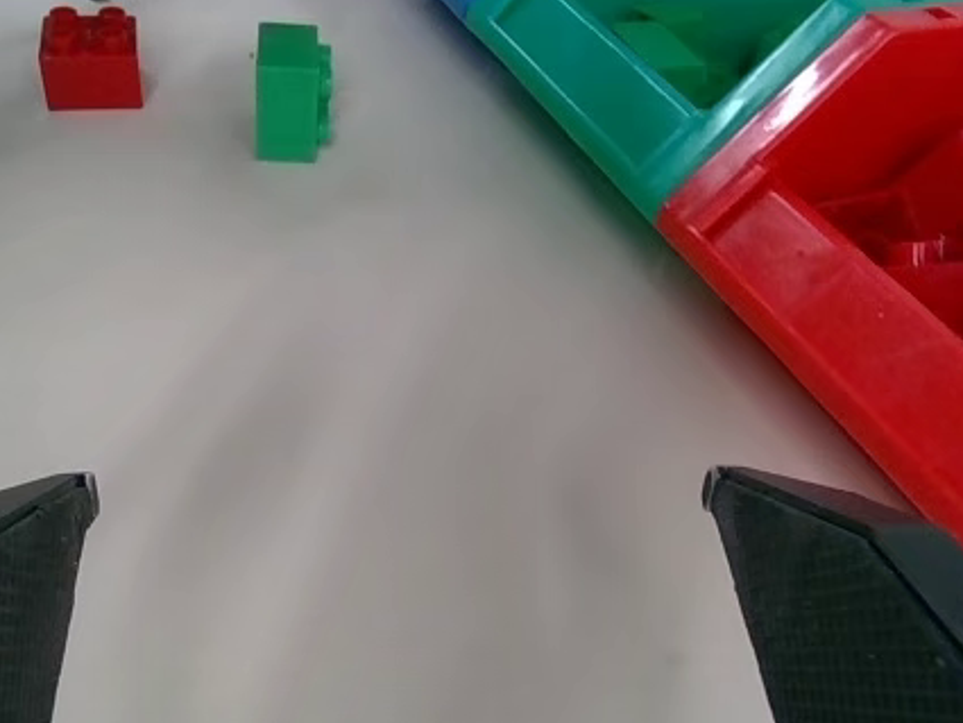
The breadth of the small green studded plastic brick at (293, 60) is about 0.9 inches.
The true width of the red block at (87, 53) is 1.2 inches.
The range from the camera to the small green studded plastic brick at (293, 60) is 10.5 inches.
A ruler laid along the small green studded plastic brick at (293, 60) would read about 1.6 inches.
